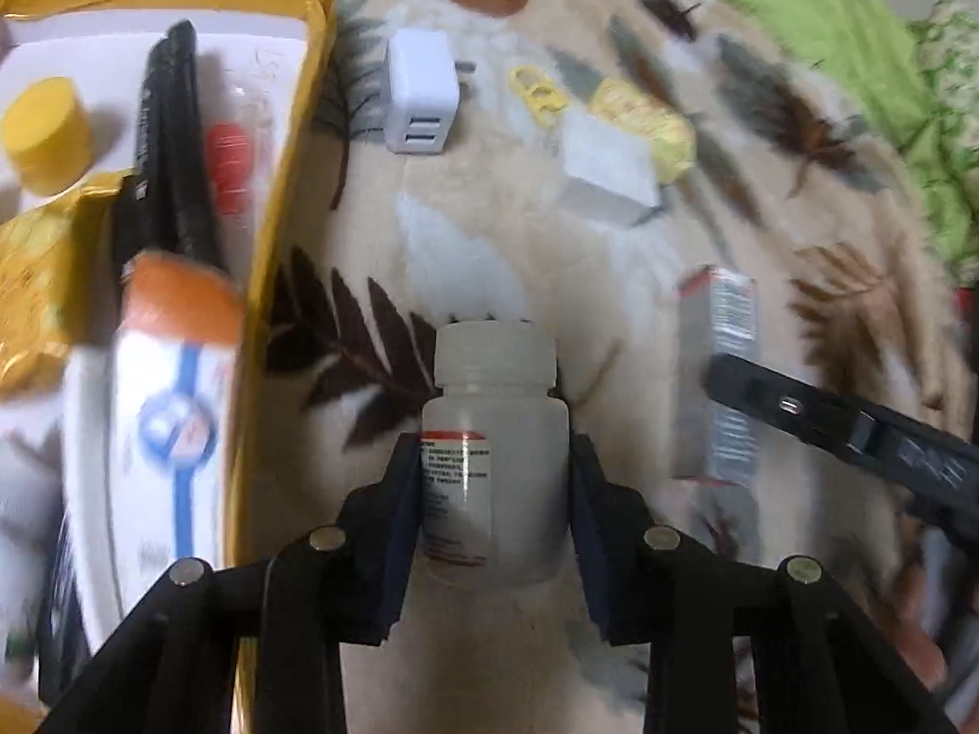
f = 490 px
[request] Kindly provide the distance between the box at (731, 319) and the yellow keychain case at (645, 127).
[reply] 112 mm.
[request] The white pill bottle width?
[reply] 33 mm.
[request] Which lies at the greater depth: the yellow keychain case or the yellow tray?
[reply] The yellow keychain case.
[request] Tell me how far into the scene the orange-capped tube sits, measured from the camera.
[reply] 90 mm.
